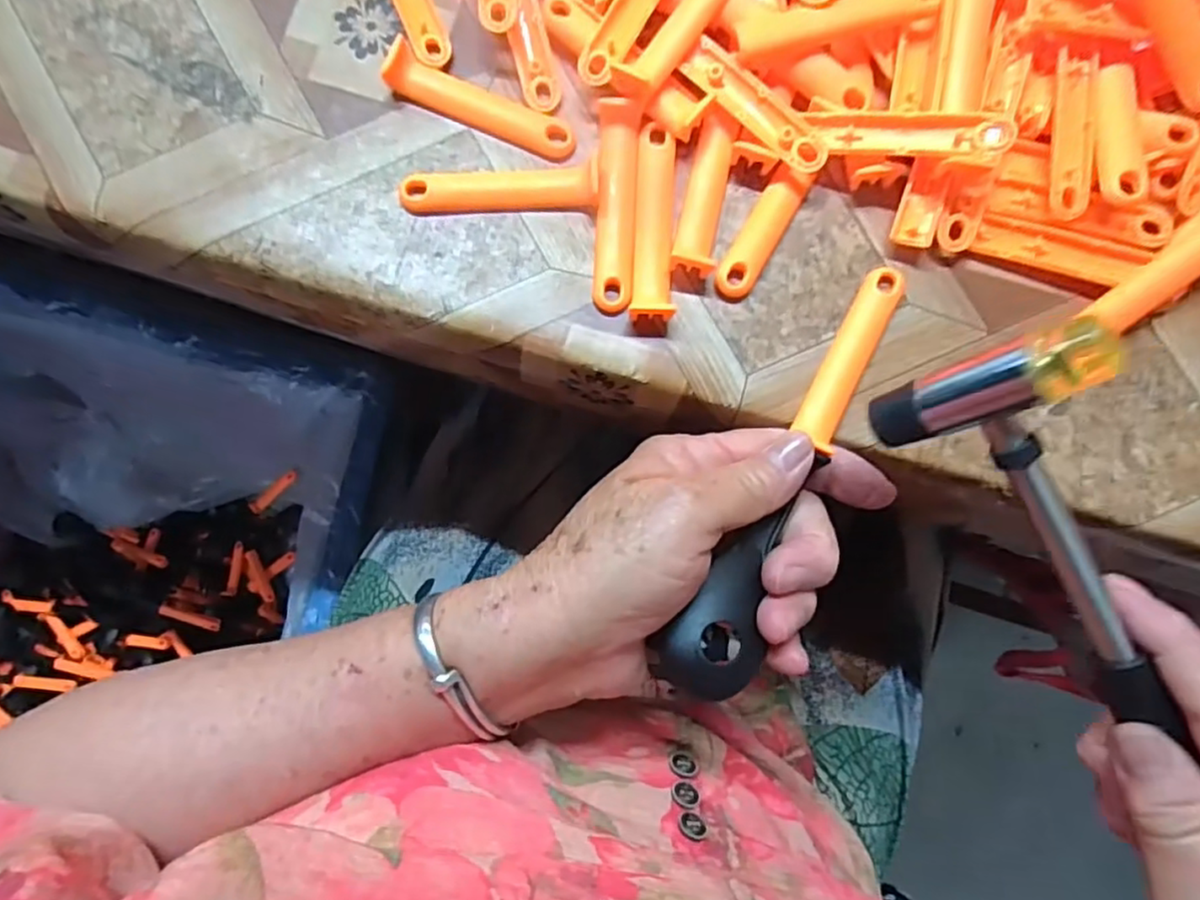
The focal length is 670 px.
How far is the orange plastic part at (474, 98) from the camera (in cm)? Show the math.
Endpoints: (386, 56), (571, 155)
Real span ≈ 8.0 cm
Span in pixels = √((571 - 386)² + (155 - 56)²) = 210 px
Distance = focal length · real span / span in pixels = 670 · 8.0 / 210 = 25.5 cm
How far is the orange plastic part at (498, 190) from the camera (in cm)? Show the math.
Endpoints: (399, 200), (598, 183)
Real span ≈ 7.5 cm
Span in pixels = √((598 - 399)² + (200 - 183)²) = 200 px
Distance = focal length · real span / span in pixels = 670 · 7.5 / 200 = 25.1 cm
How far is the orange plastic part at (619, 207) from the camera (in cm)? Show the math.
Endpoints: (619, 97), (613, 314)
Real span ≈ 8.2 cm
Span in pixels = √((619 - 613)² + (314 - 97)²) = 217 px
Distance = focal length · real span / span in pixels = 670 · 8.2 / 217 = 25.3 cm
